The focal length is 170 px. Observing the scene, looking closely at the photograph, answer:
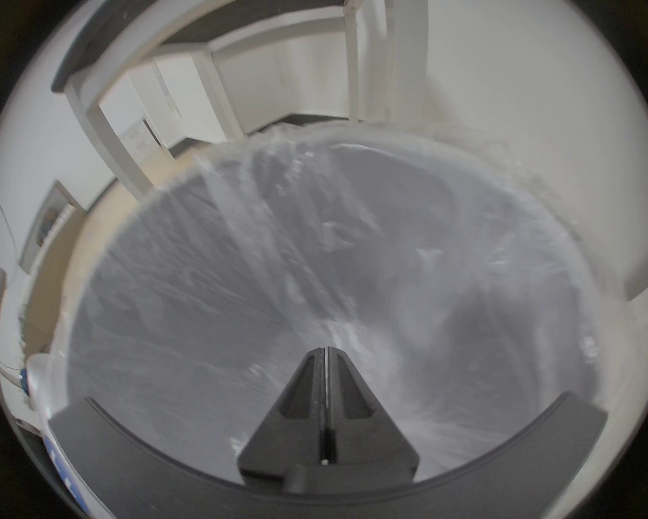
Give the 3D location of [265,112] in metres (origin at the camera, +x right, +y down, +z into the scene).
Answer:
(-0.204, -0.510, 0.474)

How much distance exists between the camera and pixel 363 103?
374 mm

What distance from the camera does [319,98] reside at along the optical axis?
43.3cm

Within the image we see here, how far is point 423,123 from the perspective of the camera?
1.044 feet

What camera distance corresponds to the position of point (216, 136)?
0.488 m

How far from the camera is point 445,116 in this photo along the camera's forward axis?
26.9 centimetres

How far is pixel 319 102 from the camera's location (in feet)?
1.470

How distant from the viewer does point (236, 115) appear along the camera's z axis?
15.43 inches

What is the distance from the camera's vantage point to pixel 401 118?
343 mm

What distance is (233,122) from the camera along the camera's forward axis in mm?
384
